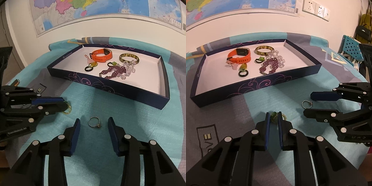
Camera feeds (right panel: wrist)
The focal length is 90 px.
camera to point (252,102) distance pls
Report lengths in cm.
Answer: Around 14.1 centimetres.
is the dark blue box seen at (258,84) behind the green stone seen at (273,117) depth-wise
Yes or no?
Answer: yes
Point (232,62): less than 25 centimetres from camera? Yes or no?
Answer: yes
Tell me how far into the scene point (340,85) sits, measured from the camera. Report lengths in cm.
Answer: Close to 14.5 centimetres.
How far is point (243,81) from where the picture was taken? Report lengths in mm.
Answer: Approximately 128 millimetres.
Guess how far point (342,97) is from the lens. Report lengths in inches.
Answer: Roughly 5.0 inches.
